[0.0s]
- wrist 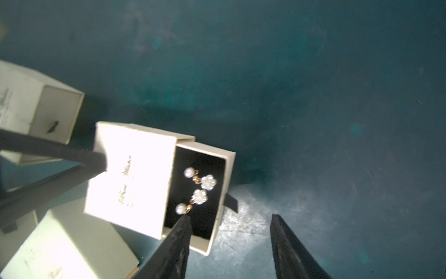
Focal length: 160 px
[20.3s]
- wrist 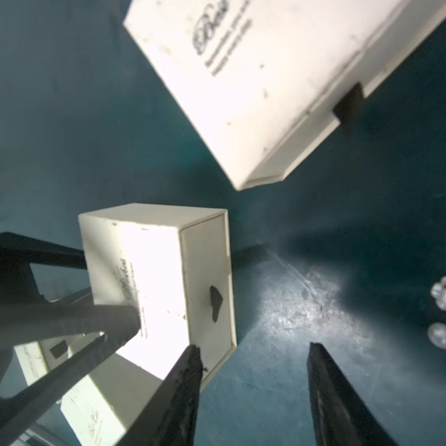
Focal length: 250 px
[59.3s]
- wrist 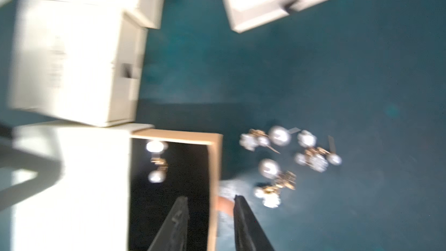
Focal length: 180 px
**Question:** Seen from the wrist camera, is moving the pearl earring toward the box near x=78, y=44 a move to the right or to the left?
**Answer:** left

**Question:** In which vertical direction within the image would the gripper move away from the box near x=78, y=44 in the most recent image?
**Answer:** down

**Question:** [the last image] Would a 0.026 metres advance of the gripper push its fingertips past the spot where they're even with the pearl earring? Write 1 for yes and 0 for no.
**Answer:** 0

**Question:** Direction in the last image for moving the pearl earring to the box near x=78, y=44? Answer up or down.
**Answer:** up

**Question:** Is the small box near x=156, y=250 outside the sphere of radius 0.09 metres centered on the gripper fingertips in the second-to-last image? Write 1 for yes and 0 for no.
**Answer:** 0

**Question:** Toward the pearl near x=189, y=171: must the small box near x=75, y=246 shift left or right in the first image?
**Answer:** right

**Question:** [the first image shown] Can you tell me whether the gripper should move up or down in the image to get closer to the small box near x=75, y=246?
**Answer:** down

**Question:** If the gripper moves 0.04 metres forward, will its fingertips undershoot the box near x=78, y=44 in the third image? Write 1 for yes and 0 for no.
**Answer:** 1

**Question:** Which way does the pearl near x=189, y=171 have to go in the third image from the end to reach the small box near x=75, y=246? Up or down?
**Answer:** down

